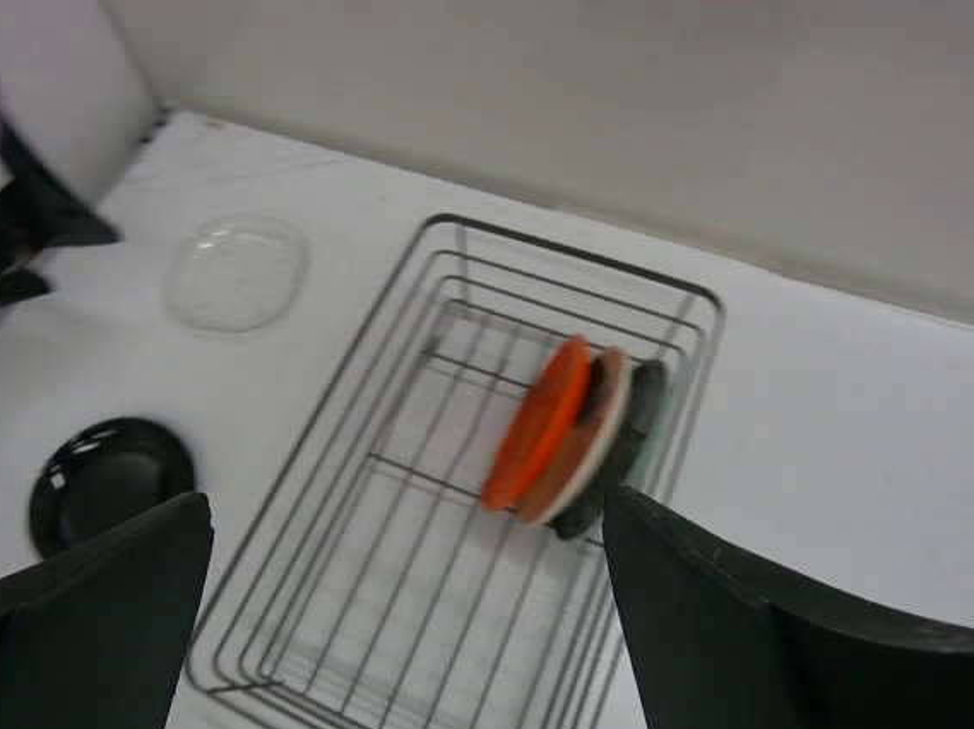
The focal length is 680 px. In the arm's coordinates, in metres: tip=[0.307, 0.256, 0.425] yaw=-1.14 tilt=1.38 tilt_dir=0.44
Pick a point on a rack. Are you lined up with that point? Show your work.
Rack: at (409, 634)
Where the gripper would land if lowered vertically: (470, 704)
Gap right in the image ~ -0.045 m
Gap up in the image ~ 0.051 m
Image right, in the arm's axes = (cos(yaw), sin(yaw)) = (cos(-1.14), sin(-1.14)) = (0.418, -0.909)
Image up, in the arm's axes = (-sin(yaw), cos(yaw)) = (0.909, 0.418)
Move = gap right * image right + gap up * image up = -0.045 * (0.418, -0.909) + 0.051 * (0.909, 0.418) = (0.028, 0.062) m
New position = tip + move = (0.307, 0.256) + (0.028, 0.062) = (0.335, 0.318) m
Length of the move = sqrt(0.028**2 + 0.062**2) = 0.068 m
Lined up (within 0.02 m)? 0.068 >= 0.02, so no
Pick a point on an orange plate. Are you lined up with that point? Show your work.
Orange plate: at (546, 414)
Where the gripper would land if lowered vertically: (470, 704)
Gap right in the image ~ 0.065 m
Gap up in the image ~ 0.177 m
Image right, in the arm's axes = (cos(yaw), sin(yaw)) = (cos(-1.14), sin(-1.14)) = (0.418, -0.909)
Image up, in the arm's axes = (-sin(yaw), cos(yaw)) = (0.909, 0.418)
Move = gap right * image right + gap up * image up = 0.065 * (0.418, -0.909) + 0.177 * (0.909, 0.418) = (0.188, 0.015) m
New position = tip + move = (0.307, 0.256) + (0.188, 0.015) = (0.495, 0.271) m
Length of the move = sqrt(0.188**2 + 0.015**2) = 0.189 m
Lined up (within 0.02 m)? 0.189 >= 0.02, so no
